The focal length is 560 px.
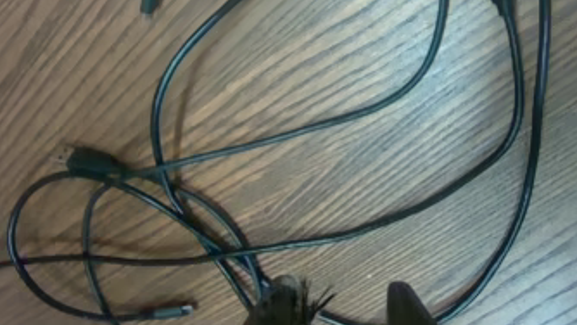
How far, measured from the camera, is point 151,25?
1.129 feet

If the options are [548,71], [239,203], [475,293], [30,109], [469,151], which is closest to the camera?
[548,71]

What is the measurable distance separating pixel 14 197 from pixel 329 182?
0.762 feet

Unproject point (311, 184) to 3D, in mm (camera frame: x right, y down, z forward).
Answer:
(15, 12, 339)

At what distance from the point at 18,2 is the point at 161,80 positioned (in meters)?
0.113

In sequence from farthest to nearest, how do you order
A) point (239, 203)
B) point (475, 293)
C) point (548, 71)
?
point (239, 203) → point (475, 293) → point (548, 71)

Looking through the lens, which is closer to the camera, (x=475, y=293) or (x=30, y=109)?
(x=475, y=293)

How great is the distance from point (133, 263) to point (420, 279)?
0.634 ft

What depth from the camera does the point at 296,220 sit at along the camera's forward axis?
350mm

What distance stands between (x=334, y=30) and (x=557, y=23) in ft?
0.386

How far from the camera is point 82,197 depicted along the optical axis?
40.1 cm

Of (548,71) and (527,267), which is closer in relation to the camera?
(548,71)

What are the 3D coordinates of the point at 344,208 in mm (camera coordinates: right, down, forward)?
(34, 27, 336)

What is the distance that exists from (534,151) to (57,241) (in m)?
0.325

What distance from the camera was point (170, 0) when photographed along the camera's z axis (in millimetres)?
335

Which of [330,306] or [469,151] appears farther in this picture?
[330,306]

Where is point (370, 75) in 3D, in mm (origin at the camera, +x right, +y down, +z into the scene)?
(46, -49, 307)

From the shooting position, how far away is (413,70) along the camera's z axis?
29.7cm

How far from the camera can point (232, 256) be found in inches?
14.58

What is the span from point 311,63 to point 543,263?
172 millimetres

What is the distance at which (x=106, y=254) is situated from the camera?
409 mm

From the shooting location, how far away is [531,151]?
0.944 feet

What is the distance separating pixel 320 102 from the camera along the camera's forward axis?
0.322 m
